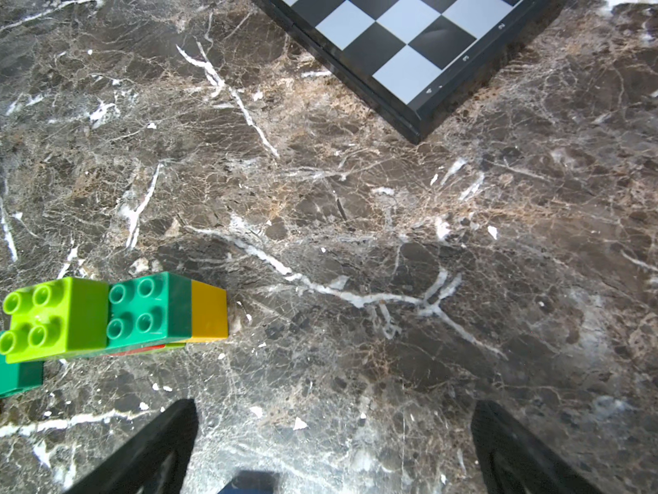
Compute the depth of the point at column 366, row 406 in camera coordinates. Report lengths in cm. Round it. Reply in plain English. Estimated at 16 cm.
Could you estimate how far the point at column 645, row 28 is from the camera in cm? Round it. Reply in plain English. The camera is 20 cm from the point at column 645, row 28.
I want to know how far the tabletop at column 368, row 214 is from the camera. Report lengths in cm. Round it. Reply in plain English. The tabletop at column 368, row 214 sits about 20 cm away.
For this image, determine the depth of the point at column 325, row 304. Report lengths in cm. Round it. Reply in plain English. 18 cm, roughly.
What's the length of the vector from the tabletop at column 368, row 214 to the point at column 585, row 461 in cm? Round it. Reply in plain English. approx 17 cm
